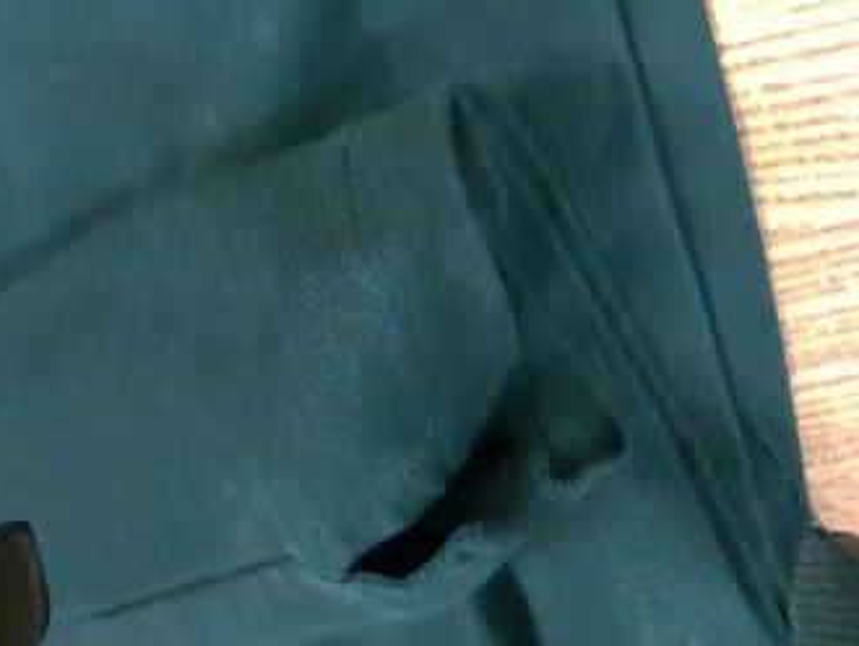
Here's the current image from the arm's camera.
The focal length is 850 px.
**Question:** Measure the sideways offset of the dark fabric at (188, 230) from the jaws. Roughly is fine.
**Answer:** left: 0.05m

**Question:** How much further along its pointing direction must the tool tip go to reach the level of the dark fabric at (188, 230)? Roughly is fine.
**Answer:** roughly 0.08m

